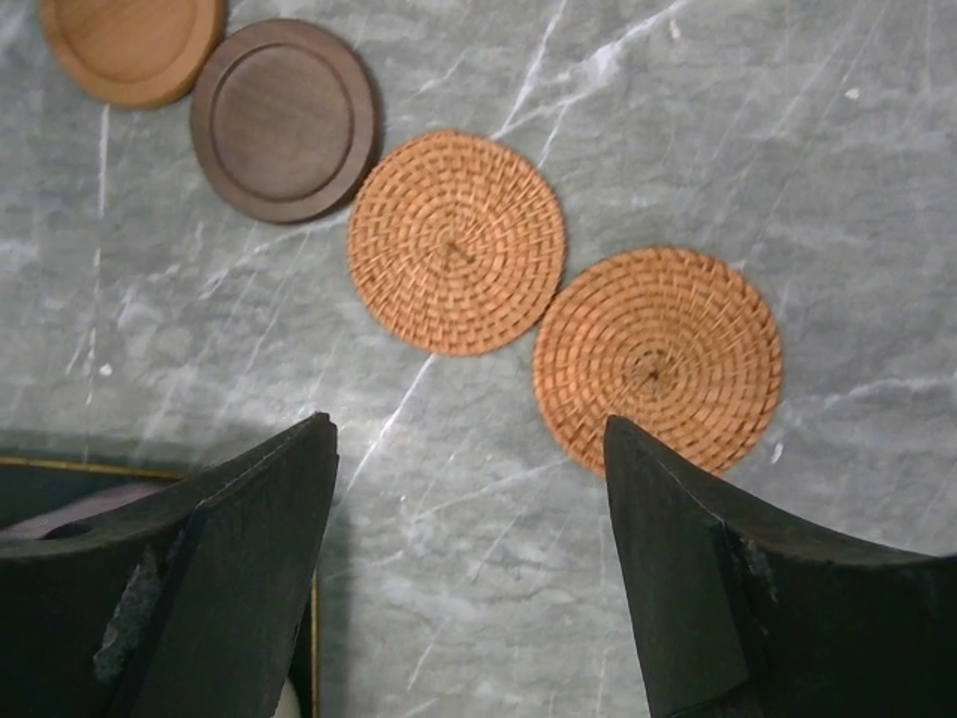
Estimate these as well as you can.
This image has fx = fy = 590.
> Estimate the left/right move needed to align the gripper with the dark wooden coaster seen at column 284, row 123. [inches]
3.5 inches to the left
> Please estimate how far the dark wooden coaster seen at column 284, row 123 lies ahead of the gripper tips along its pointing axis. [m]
about 0.167 metres
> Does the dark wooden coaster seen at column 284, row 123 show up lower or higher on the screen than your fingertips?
higher
